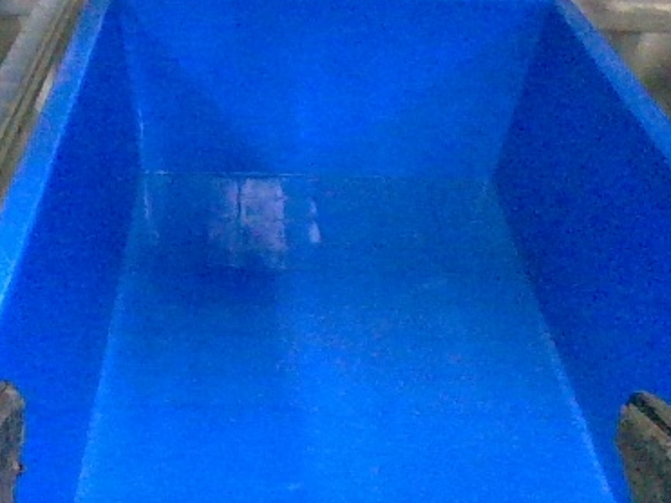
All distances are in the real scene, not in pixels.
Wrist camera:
Query: how far away is pixel (474, 360) from pixel (409, 174)
No need to be exact. Reply in plain English.
Result: 0.21 m
Query: Measure the straight-line distance from pixel (375, 198) to pixel (304, 384). No need to be exact. Reply in plain English.
Result: The distance is about 0.22 m.
Query: what's the real distance pixel (547, 274) to pixel (167, 397)
No need to be exact. Reply in plain English.
Result: Close to 0.28 m.
Query: Tell me the distance from the viewpoint to pixel (472, 122). No need to be exact. Reply in plain English.
Result: Its depth is about 0.64 m.
Query: How far from the camera would you say pixel (304, 384) is? No need to be exact. Reply in plain English.
Result: Pixel (304, 384) sits about 0.47 m away.
Query: Would you say pixel (547, 274) is behind pixel (409, 174), depth-wise, from the camera's view? True or false?
Result: false
Query: Range to pixel (375, 198)? No need to be exact. Reply in plain English.
Result: About 0.64 m.
Query: the depth at pixel (167, 397)? No need to be exact. Reply in plain English.
Result: Its depth is about 0.46 m.
